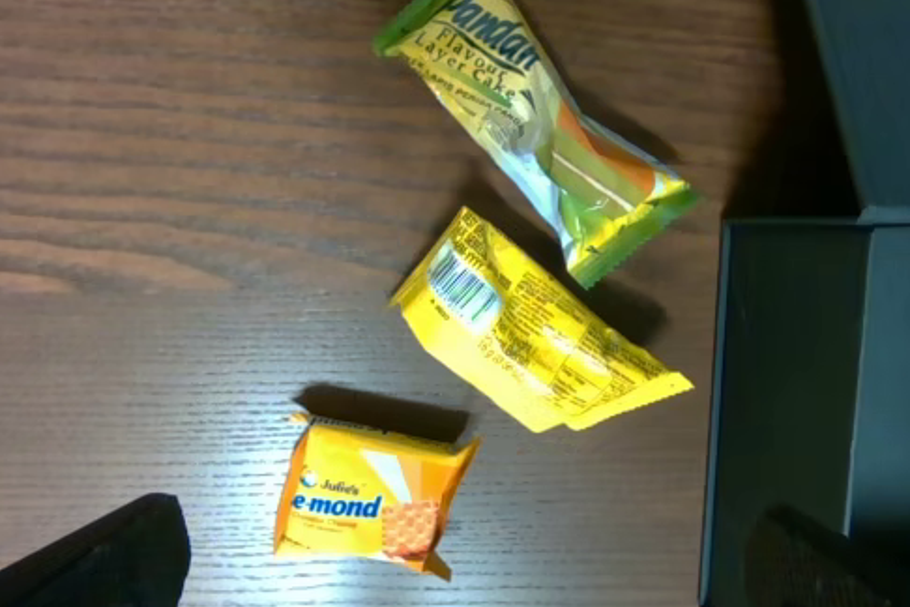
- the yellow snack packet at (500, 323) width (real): 4.9 cm
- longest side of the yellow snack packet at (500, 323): 9.4 cm
